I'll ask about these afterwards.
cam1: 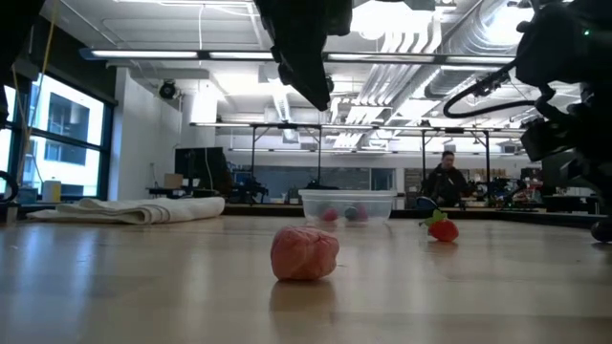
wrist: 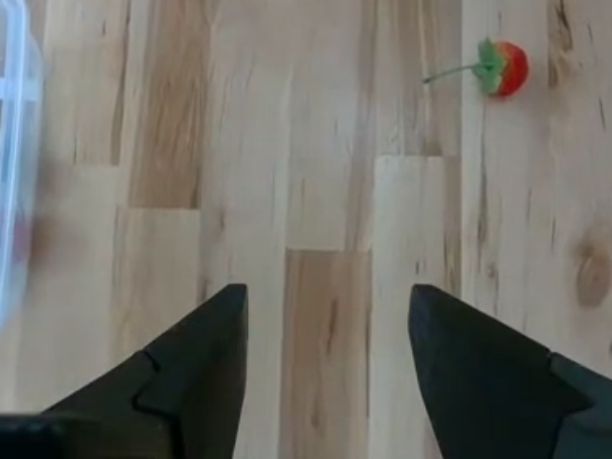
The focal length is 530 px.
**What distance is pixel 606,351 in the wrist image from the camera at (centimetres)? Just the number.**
26.1

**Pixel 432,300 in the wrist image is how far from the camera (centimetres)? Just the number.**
9.8

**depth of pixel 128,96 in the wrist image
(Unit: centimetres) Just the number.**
27.5

